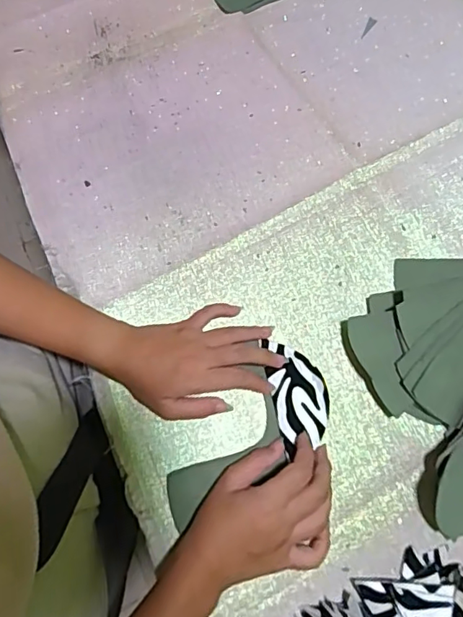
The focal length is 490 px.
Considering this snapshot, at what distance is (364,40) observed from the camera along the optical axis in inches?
21.81

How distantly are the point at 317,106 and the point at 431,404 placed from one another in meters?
0.329

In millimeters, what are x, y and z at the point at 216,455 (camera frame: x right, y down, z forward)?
(-15, 119, 493)

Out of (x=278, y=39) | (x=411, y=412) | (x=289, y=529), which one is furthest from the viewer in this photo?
(x=278, y=39)

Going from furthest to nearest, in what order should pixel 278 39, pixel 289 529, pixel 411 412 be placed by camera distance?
pixel 278 39
pixel 411 412
pixel 289 529

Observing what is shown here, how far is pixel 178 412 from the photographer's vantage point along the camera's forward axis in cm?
47.5

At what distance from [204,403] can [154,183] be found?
0.751 ft

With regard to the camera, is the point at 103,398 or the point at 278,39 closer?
the point at 103,398

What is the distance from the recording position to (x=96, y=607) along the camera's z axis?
432 millimetres

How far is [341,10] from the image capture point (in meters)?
0.560

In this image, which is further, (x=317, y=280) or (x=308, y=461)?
(x=317, y=280)

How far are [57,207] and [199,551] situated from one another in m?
0.335

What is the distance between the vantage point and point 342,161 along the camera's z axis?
0.532 m

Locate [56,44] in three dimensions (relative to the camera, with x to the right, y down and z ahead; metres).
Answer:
(-0.220, -0.328, 0.539)

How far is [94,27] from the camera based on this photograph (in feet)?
1.771

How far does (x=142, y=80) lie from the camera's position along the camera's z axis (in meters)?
0.535

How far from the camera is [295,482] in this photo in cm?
44.7

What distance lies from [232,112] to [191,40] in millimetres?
119

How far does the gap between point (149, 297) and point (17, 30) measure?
14.87 inches

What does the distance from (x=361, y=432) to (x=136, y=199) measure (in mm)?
314

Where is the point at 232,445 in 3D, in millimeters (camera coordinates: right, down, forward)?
(0, 111, 494)

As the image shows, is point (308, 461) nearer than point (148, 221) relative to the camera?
Yes

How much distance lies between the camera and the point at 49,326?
425 mm
